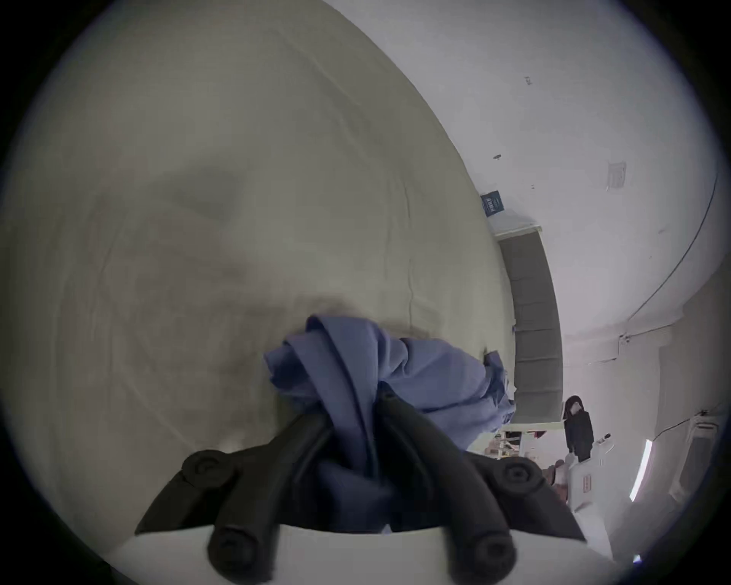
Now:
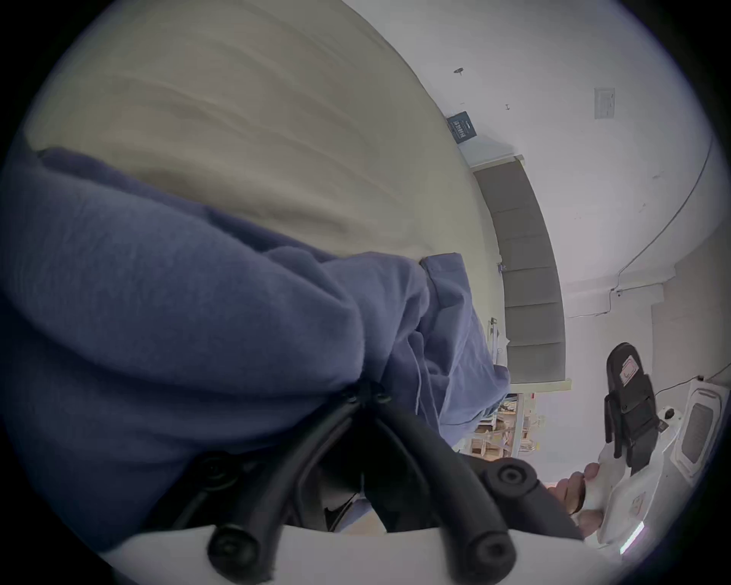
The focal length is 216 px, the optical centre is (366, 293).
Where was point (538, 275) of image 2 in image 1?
[545, 335]
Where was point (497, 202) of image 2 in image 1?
[516, 269]
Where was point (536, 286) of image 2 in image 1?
[541, 344]
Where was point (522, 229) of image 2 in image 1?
[535, 294]
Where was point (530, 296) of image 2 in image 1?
[536, 352]
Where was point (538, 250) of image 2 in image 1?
[547, 313]
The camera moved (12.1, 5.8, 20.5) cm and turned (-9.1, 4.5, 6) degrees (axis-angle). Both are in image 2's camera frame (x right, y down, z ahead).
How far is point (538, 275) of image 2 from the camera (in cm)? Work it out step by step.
In image 1: (545, 335)
Lens distortion: too large to triangulate
Depth by eye ≈ 75.3 cm
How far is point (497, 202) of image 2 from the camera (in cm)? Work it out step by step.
In image 1: (516, 269)
Lens distortion: too large to triangulate
Depth by eye ≈ 91.3 cm
